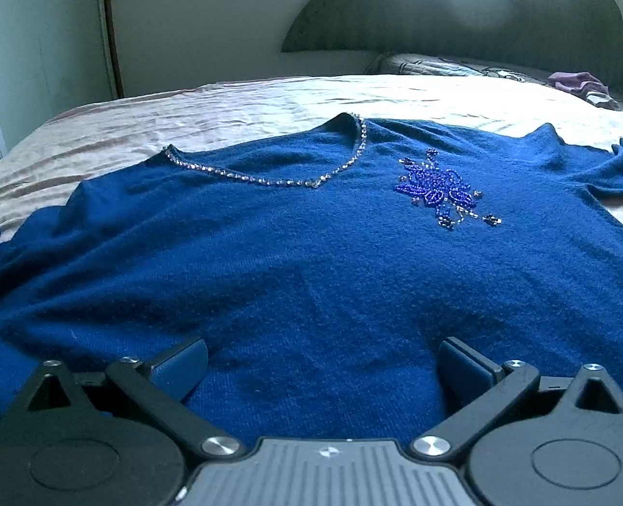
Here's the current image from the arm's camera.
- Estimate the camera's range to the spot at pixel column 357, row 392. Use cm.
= 12.5
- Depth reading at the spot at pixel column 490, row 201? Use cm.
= 22.5
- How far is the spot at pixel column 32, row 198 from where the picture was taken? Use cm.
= 29.2
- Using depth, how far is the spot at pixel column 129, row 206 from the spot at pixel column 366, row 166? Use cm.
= 18.5
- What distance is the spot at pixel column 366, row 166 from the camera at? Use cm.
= 27.5
